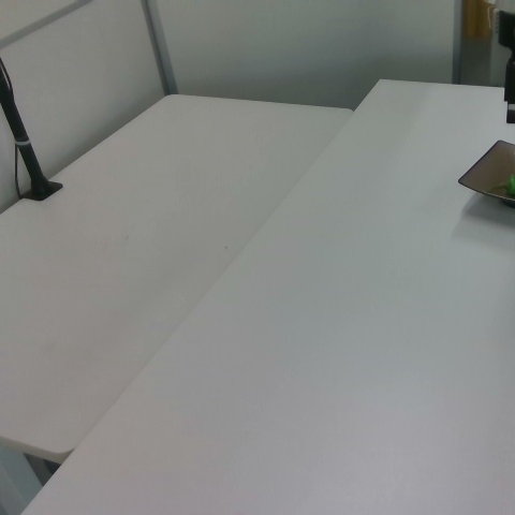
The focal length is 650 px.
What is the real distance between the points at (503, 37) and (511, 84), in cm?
7.6
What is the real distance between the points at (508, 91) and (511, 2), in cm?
12.8
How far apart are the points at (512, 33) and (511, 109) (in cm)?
11.6
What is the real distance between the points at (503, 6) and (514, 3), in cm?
1.9
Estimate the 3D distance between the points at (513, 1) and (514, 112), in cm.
16.7
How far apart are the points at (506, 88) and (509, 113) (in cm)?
5.0
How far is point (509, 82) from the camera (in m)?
1.003
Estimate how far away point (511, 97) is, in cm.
101.3
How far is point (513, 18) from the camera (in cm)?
98.6
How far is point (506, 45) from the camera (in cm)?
101.2
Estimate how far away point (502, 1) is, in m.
0.977
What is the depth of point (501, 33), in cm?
101.3
